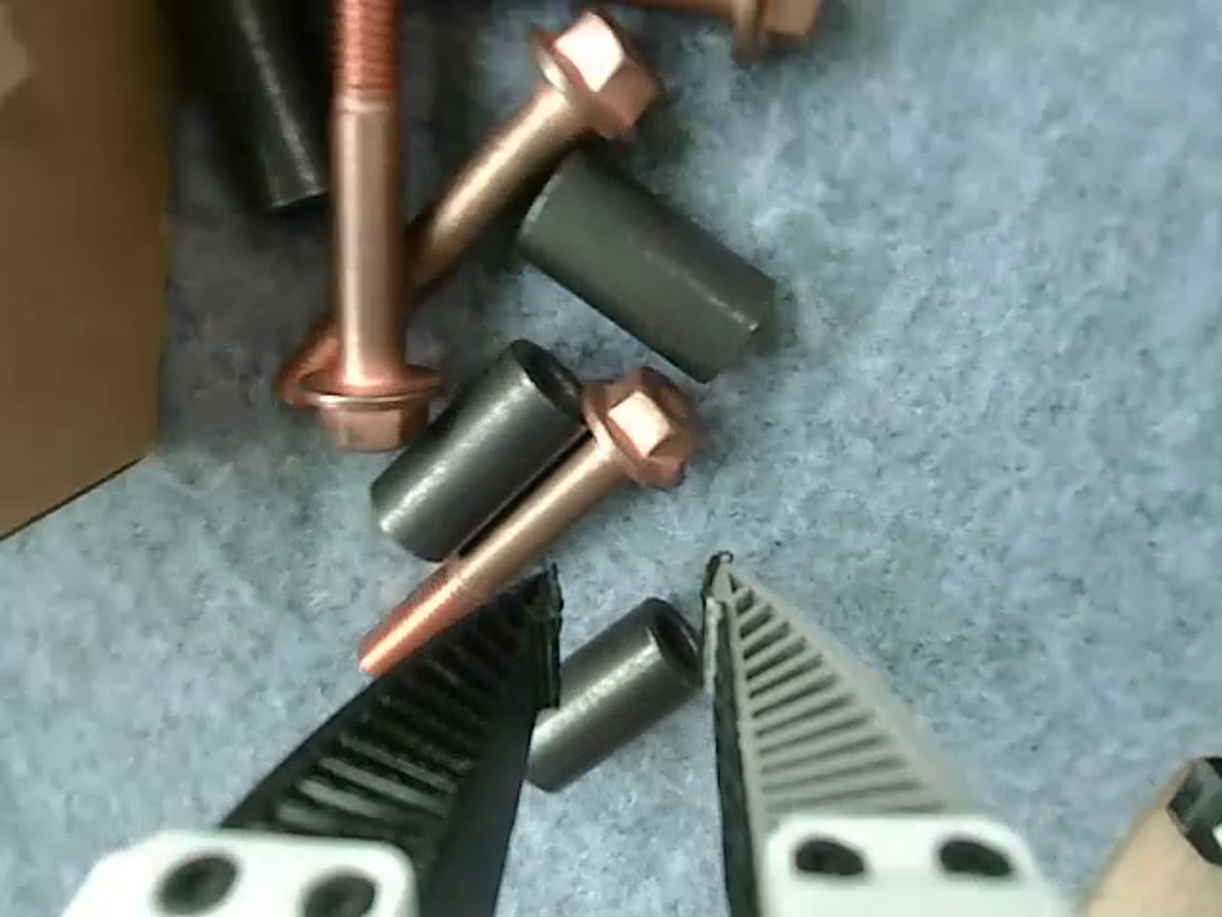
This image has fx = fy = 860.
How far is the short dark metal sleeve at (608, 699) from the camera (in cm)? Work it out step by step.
True size ≈ 1.7 cm
Edges: (573, 652), (636, 736)
Apparent size = √((636 - 573)² + (736 - 652)²) = 105 px
Distance from the camera = focal length · true size / apparent size = 860 · 1.7 / 105 = 13.9 cm
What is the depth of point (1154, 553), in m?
0.14
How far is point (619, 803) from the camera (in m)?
0.17
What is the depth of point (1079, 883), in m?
0.16
